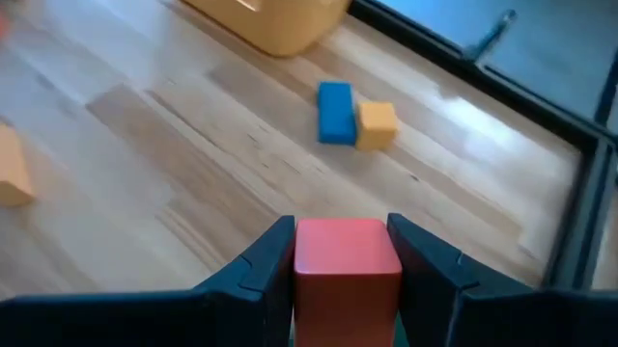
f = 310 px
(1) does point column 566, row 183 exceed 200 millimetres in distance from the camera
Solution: yes
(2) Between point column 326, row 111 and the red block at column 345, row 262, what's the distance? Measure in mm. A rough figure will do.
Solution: 203 millimetres
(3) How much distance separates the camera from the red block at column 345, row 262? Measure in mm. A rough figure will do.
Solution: 85 millimetres
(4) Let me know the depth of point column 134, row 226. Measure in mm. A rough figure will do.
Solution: 217 millimetres
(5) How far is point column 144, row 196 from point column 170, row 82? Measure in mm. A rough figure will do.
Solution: 113 millimetres
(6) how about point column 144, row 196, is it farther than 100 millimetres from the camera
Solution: yes
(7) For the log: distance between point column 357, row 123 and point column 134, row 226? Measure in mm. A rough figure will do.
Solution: 186 millimetres
